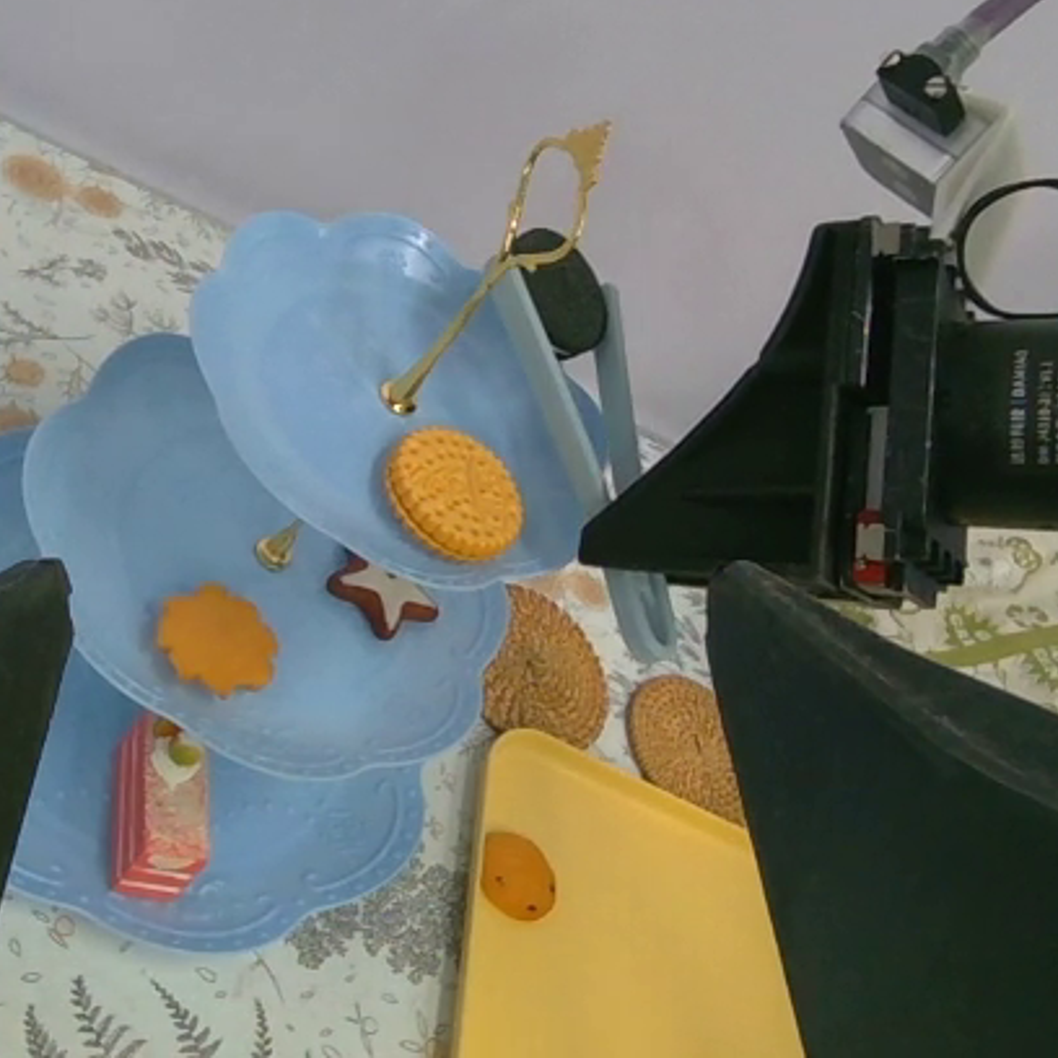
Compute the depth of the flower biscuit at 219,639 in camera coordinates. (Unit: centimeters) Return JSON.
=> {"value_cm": 38.9}
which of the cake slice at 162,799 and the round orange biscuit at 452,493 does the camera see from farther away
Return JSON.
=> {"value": "cake slice"}
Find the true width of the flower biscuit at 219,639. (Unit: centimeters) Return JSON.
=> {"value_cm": 4.2}
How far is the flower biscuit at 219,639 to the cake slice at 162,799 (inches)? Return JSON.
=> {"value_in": 3.2}
